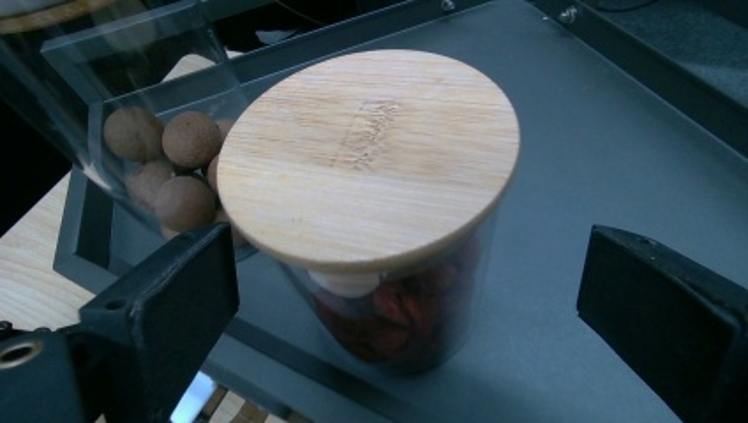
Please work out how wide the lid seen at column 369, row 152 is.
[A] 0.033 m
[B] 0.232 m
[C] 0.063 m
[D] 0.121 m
C

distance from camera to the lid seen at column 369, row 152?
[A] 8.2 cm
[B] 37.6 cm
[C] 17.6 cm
A

